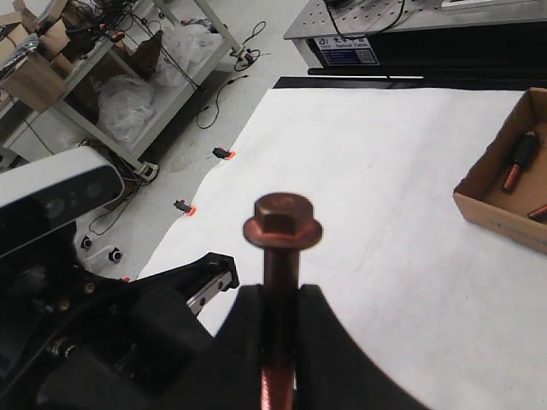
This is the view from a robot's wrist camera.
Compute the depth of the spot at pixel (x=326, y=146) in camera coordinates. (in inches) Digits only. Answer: 25.9
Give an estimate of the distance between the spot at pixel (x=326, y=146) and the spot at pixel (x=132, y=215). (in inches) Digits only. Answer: 78.7
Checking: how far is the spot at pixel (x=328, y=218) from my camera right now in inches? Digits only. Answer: 22.5
